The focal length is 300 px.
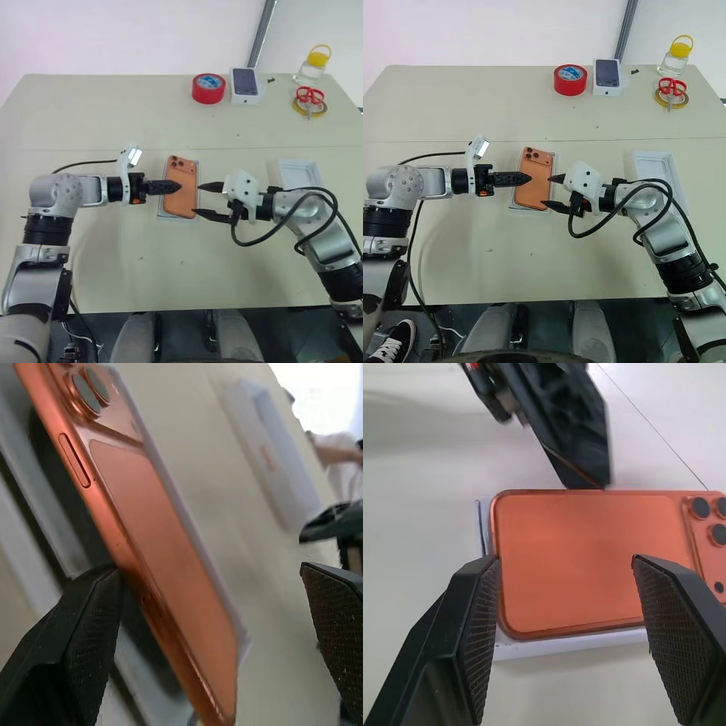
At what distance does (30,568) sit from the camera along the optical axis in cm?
10.6

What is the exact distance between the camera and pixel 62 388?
0.317 ft

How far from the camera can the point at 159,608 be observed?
95mm

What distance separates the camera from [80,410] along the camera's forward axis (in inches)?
3.98

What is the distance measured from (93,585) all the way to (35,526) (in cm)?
4.7

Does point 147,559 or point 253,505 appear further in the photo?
point 253,505

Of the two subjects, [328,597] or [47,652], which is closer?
[47,652]

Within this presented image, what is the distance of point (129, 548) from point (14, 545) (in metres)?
0.04

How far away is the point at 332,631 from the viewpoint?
8.2cm

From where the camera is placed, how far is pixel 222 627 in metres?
0.14

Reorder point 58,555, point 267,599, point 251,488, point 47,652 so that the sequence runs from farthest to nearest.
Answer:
point 251,488 → point 267,599 → point 58,555 → point 47,652

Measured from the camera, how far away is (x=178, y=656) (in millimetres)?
95

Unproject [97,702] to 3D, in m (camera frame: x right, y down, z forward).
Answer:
(-0.020, 0.038, 0.072)

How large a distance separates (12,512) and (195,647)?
0.264ft

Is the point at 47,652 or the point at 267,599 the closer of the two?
the point at 47,652

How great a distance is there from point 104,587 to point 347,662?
66 millimetres

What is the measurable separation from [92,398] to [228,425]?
0.24m

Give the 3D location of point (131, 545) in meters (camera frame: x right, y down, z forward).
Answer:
(-0.015, 0.000, 0.093)

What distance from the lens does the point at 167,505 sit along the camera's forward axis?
0.475 ft

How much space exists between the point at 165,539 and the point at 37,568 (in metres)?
0.05

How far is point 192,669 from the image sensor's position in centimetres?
9.5

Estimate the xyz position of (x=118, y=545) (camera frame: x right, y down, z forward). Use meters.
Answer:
(-0.019, 0.000, 0.093)

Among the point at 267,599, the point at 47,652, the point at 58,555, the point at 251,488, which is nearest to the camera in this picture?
the point at 47,652
